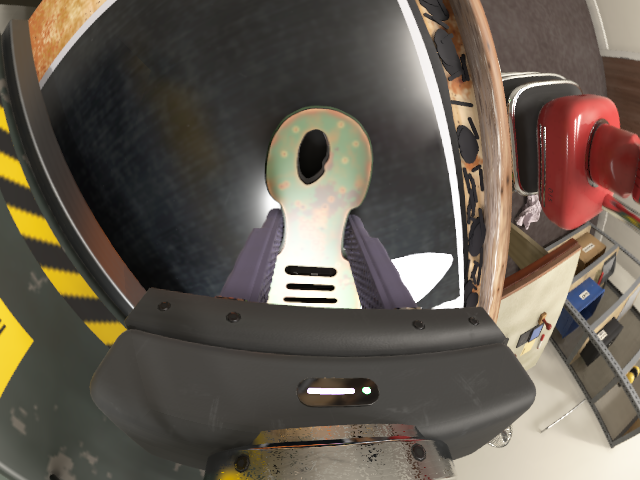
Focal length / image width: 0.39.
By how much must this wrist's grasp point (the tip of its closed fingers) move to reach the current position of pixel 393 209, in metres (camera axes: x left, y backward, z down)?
(-0.077, -0.027, -0.017)

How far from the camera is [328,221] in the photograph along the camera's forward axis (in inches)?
7.42

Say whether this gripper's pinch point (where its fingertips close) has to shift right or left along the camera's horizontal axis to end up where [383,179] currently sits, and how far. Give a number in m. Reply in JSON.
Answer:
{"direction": "right", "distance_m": 0.063}

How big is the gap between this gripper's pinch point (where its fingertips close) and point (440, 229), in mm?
141

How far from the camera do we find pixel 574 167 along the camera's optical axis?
0.33 metres

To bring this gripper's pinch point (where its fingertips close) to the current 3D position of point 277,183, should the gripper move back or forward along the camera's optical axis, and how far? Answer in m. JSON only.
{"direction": "back", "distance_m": 0.034}

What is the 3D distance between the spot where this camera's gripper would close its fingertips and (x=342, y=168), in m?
0.06

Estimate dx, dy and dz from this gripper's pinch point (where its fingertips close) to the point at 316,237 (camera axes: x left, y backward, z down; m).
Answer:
(-0.003, 0.014, 0.011)

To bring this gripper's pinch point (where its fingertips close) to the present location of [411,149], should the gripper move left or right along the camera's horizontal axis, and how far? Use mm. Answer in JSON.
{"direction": "right", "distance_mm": 88}

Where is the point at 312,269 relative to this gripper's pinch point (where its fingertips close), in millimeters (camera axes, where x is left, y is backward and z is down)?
(1, -11, 38)

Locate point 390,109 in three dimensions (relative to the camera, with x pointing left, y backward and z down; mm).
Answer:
(-60, -188, -111)

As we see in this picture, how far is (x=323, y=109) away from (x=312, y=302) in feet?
0.53

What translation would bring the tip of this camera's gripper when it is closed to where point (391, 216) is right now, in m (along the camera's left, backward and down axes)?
(-0.076, -0.031, -0.011)

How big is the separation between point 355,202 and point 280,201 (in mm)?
55

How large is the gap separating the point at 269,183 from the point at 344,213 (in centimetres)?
5.9

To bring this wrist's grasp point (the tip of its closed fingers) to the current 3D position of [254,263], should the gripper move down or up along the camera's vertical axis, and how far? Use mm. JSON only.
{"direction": "down", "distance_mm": 24}

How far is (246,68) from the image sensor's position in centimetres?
16.5

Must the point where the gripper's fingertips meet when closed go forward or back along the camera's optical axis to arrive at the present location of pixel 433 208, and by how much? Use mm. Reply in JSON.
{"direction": "forward", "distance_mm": 28}

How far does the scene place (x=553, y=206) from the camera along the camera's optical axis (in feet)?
1.38

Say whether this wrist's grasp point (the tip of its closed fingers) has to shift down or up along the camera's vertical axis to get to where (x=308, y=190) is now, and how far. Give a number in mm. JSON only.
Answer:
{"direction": "up", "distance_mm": 23}
